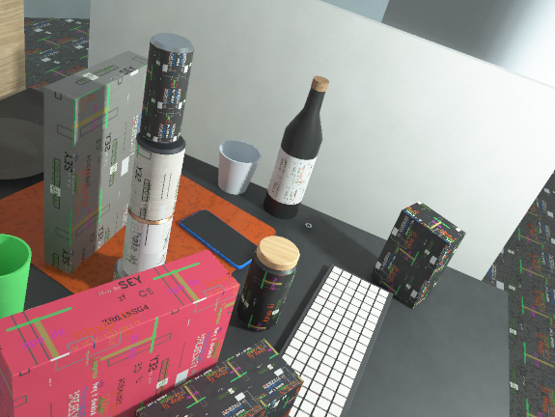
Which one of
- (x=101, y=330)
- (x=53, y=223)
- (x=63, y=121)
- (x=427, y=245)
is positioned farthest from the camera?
(x=427, y=245)

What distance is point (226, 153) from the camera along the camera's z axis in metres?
1.159

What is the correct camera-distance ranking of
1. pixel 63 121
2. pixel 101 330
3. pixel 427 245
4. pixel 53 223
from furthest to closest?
pixel 427 245 → pixel 53 223 → pixel 63 121 → pixel 101 330

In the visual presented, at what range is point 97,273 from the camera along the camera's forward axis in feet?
2.882

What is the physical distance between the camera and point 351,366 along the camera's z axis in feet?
2.745

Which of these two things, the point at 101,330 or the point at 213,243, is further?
the point at 213,243

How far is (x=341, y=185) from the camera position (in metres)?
1.407

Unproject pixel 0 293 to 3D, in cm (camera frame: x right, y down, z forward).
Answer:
(-36.1, 11.1, 70.3)

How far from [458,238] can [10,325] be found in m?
0.746

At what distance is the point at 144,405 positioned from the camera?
1.604 ft

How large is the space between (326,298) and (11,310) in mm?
499

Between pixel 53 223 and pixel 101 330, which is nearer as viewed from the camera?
pixel 101 330

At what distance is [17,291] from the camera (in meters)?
0.723

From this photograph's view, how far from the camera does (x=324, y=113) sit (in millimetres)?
1323

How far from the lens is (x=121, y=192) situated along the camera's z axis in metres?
0.914

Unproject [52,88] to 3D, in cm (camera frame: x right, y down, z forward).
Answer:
(-28.9, -15.5, 69.3)

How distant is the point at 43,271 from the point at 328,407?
48.8cm

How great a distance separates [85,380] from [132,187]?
370 millimetres

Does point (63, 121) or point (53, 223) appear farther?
point (53, 223)

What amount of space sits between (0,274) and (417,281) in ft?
2.243

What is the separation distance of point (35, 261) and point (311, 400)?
1.599 ft

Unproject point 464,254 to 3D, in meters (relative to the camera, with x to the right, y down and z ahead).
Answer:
(0.483, 0.118, 1.382)

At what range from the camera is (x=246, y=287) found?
2.739ft
